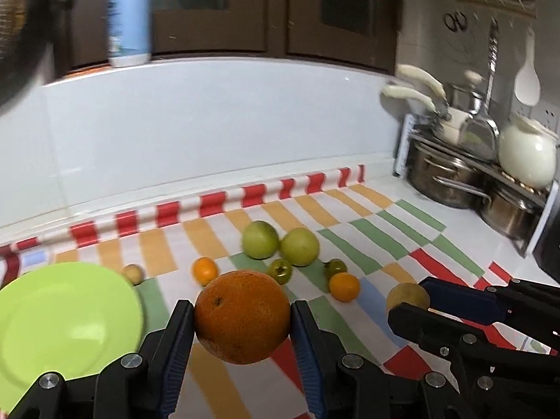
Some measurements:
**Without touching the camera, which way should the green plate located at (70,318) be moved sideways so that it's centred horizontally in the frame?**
Right

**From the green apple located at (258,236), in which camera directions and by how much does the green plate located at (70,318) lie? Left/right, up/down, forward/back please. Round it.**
22 cm left, 9 cm down, 8 cm back

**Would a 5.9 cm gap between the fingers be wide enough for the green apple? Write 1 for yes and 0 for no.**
1

